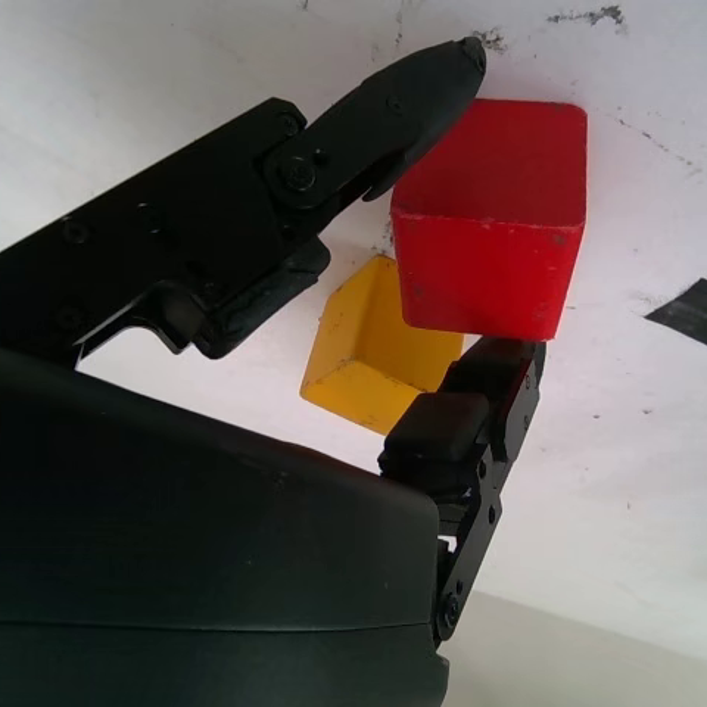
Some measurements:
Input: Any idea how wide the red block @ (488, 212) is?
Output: 4.5 centimeters.
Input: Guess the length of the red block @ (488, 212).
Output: 6.4 centimeters.
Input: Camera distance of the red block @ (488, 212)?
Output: 13.7 centimeters.
